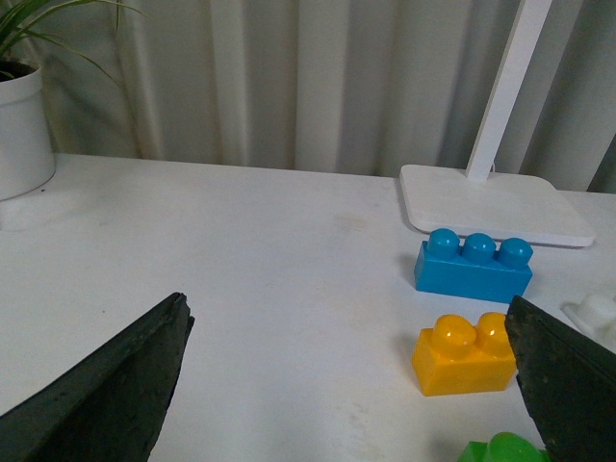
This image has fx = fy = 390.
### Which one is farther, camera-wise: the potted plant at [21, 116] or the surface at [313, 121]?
surface at [313, 121]

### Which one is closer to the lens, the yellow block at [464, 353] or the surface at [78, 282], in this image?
yellow block at [464, 353]

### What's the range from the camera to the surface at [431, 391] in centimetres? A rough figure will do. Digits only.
28

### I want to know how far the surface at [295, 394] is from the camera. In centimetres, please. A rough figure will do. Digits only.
28

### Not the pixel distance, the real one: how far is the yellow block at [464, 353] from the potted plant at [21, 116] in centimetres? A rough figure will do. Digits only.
55

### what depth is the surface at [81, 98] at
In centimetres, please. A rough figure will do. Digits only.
64

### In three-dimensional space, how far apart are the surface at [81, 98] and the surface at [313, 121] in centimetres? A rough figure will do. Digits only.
39

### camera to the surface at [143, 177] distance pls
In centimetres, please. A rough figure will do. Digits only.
56

